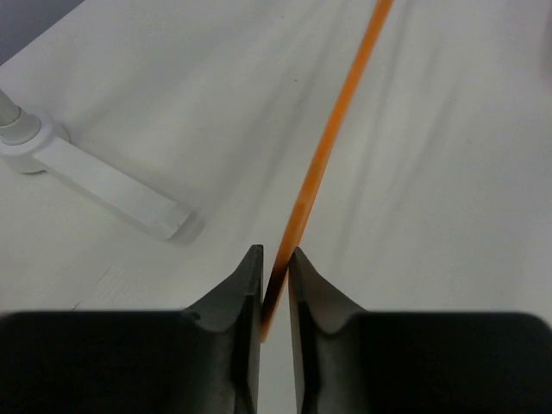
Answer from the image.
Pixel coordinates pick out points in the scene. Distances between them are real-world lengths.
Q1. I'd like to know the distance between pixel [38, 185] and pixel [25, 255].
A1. about 7.0 centimeters

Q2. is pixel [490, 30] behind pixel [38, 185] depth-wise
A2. yes

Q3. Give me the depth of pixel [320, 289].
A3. about 9.5 centimeters

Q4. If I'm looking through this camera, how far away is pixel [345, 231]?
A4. about 28.3 centimeters

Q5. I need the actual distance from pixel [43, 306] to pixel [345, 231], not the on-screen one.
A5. about 25.0 centimeters

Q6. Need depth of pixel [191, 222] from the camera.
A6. about 29.3 centimeters

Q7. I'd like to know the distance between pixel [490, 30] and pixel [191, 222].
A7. about 39.5 centimeters

